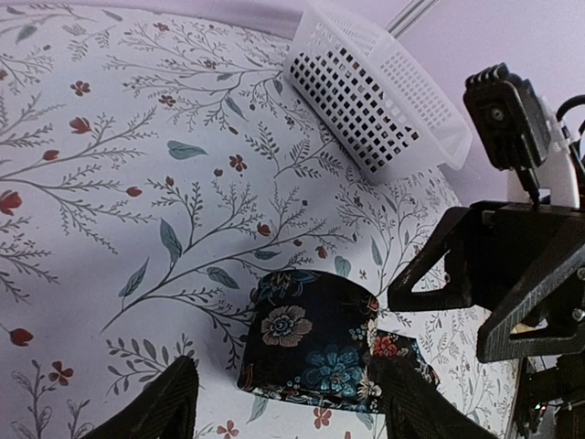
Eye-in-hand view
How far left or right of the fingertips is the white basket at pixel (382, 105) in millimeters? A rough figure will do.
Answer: Should be 91 millimeters to the right.
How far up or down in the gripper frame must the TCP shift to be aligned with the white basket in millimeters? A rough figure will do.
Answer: You need 61 millimeters up.
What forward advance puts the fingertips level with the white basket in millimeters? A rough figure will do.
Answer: Around 247 millimeters to go.
